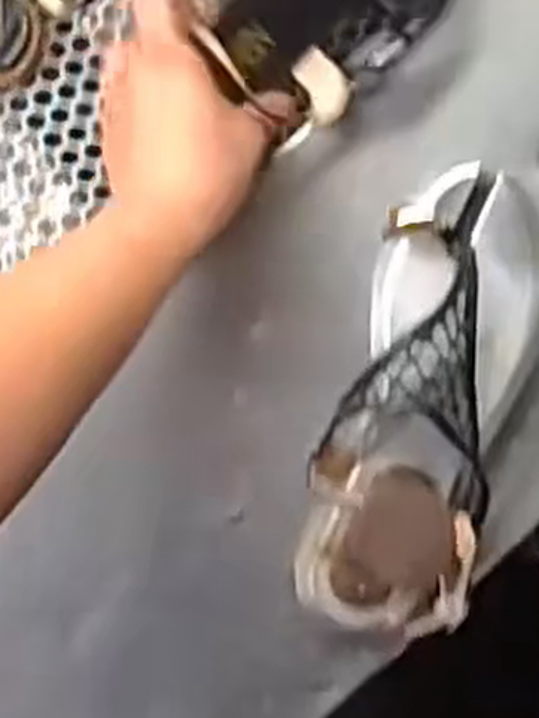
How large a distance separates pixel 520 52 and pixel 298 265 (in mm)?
170

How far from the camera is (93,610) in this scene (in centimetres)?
63.9

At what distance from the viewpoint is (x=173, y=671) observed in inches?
25.33

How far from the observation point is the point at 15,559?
0.627m

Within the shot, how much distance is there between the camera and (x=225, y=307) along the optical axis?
63.0 cm

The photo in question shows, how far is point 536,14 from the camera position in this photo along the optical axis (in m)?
0.635

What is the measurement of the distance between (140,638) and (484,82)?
1.200 ft

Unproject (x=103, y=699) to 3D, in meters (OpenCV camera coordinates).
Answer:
(-0.093, 0.189, 0.635)

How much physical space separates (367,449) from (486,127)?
19.2 centimetres

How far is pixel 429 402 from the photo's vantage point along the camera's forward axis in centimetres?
56.0

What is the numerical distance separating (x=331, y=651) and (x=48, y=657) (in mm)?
156

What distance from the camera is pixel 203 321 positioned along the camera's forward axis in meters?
0.631

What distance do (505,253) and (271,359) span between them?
0.137 metres

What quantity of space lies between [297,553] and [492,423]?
125mm

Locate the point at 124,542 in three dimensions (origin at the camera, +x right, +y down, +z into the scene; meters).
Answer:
(-0.083, 0.104, 0.643)

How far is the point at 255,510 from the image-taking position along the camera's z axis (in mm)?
647

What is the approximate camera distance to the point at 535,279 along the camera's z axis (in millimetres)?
611

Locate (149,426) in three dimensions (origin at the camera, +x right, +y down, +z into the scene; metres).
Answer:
(-0.068, 0.038, 0.640)
